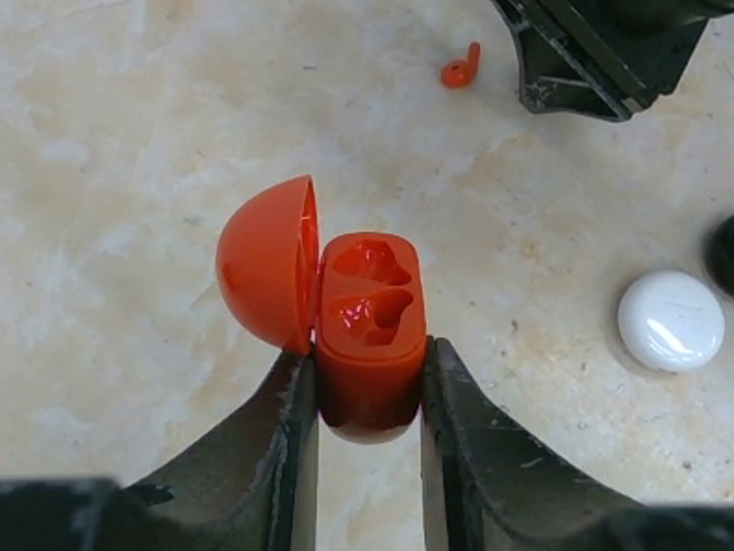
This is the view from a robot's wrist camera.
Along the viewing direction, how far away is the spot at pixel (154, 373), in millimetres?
337 millimetres
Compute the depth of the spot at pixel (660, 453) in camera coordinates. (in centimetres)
33.7 centimetres
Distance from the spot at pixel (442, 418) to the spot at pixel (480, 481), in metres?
0.027 metres
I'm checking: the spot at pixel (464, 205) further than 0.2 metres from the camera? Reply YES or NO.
YES
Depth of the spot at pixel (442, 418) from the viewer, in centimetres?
10.7 centimetres
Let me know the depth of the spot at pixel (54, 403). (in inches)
13.0 inches
